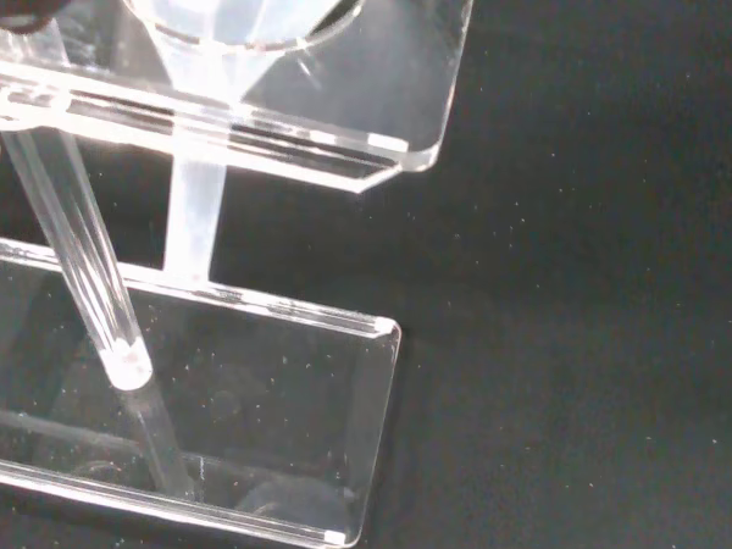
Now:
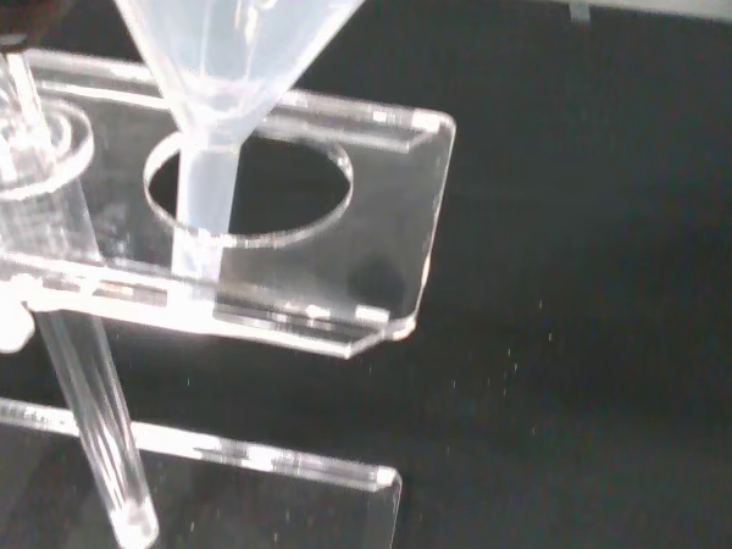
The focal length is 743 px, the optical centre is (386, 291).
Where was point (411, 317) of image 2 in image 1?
[433, 150]
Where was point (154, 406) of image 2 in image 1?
[144, 248]
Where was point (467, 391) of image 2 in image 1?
[472, 242]
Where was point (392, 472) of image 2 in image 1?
[391, 321]
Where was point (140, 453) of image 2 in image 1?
[129, 291]
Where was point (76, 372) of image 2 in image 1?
[53, 203]
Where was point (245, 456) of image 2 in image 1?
[240, 300]
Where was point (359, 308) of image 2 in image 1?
[372, 136]
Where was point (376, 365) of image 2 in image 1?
[377, 212]
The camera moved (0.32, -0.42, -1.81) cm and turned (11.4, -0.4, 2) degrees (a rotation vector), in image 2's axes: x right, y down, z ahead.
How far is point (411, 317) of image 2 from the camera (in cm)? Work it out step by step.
Match in image 1: (433, 150)
Lens distortion: small
Corrected for the turn = (433, 150) rotated by (-11.4, 0.4, -2) degrees = (435, 298)
Disparity in x = 435 - 411 = 24 px
Pixels from centre = 435 - 386 = 49 px
Depth = (focal length × move right - pixels from centre × move ahead) / disparity = (743 × 0.32 - 49 × (-1.81)) / 24 = (237.76 - (-88.69)) / 24 = 326.45 / 24 = 13.6 cm
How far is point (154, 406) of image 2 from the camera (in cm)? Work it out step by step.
Match in image 1: (144, 248)
Lens distortion: small
Corrected for the turn = (144, 248) rotated by (-11.4, 0.4, -2) degrees = (149, 405)
Disparity in x = 149 - 154 = -5 px, too small to triangulate
Estimated depth ≈ 35.0 cm
